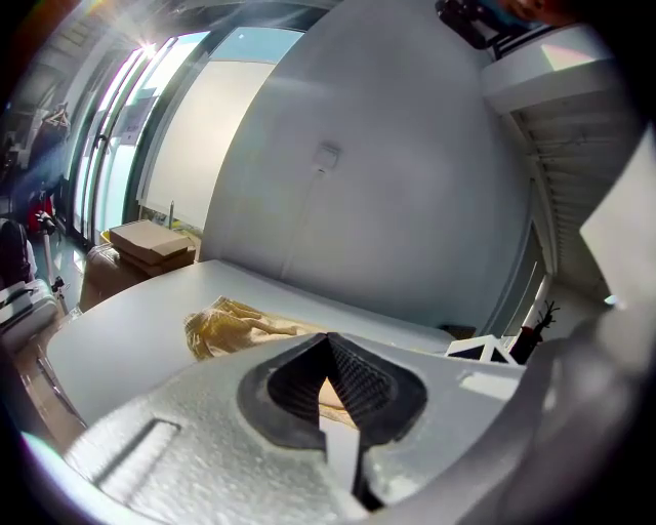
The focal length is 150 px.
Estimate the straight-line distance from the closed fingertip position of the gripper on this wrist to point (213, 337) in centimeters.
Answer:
24.6

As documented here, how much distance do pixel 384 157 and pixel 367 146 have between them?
8.8cm

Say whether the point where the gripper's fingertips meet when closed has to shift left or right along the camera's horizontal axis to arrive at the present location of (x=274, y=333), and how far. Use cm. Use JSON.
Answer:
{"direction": "left", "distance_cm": 12.3}

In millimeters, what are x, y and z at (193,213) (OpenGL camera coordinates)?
(-817, 276, -752)

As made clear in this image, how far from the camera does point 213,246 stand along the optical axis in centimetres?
54.0

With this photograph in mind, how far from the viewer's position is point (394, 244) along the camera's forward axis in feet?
2.20

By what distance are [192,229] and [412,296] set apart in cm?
134.3

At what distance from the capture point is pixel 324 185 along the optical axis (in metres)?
0.57

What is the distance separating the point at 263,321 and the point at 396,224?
0.63 metres

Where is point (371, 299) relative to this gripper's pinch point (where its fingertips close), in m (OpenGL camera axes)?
(0.209, -0.147, -0.613)

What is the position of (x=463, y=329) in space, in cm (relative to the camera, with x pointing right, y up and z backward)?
(110.9, -57.6, -94.5)

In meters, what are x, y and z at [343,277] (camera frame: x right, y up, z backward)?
(0.074, -0.082, -0.671)

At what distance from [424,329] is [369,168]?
755mm

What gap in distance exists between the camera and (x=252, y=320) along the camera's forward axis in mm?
299

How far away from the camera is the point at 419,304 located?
0.79 meters

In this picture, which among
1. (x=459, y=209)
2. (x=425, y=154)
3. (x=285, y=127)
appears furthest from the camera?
(x=459, y=209)

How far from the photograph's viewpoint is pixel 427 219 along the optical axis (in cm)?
66.5

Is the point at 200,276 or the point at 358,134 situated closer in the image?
the point at 200,276

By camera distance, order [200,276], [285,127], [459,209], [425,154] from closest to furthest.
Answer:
[200,276] < [285,127] < [425,154] < [459,209]

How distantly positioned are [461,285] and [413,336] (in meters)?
0.65

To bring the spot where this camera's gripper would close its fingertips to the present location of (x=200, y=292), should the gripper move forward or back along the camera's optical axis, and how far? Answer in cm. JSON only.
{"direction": "forward", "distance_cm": 22.5}

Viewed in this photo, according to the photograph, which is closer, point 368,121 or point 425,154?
point 368,121

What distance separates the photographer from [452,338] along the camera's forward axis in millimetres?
586

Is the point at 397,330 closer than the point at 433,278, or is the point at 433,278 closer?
the point at 397,330

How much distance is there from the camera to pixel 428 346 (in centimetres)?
46.8

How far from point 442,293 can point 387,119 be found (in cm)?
97.7

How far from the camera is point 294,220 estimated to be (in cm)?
58.6
